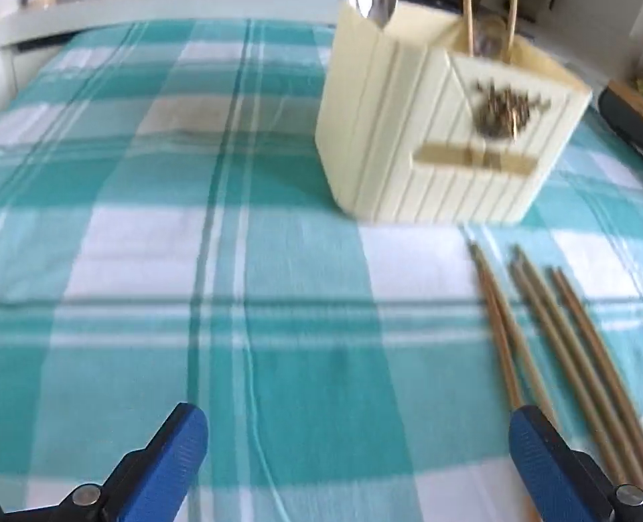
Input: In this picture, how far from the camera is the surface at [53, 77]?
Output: About 0.389 m.
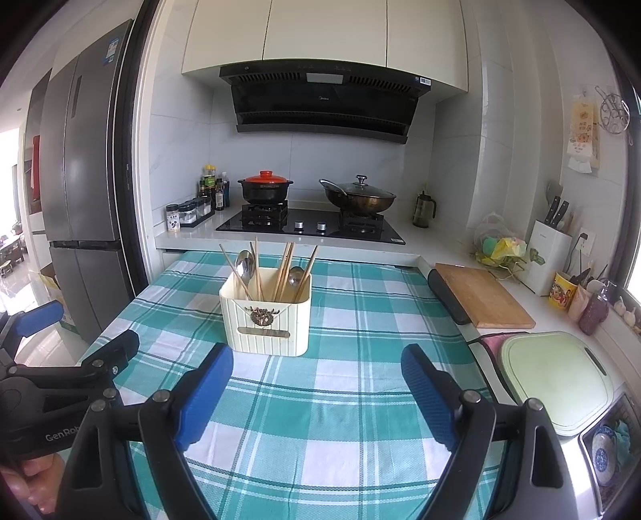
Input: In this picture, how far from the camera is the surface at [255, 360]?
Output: About 0.441 m.
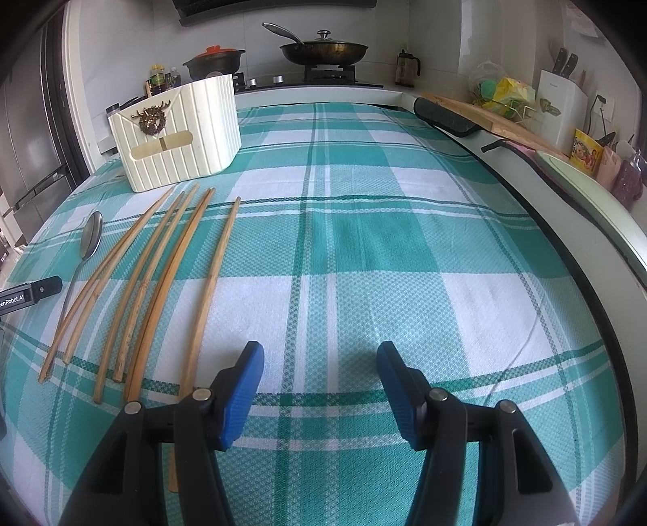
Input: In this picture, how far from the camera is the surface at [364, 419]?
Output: About 0.101 m.
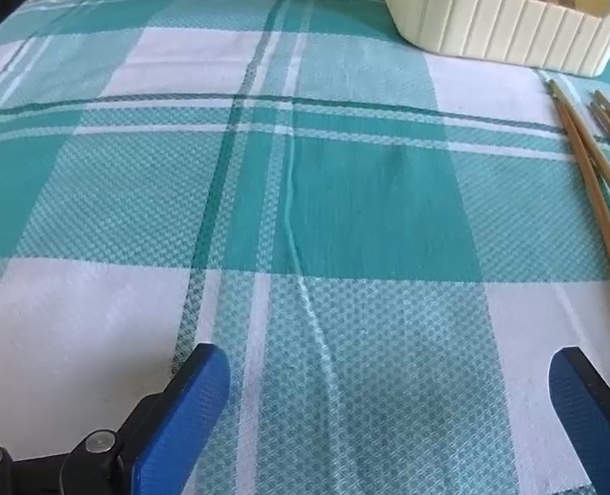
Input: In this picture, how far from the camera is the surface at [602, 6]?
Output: About 0.198 m.
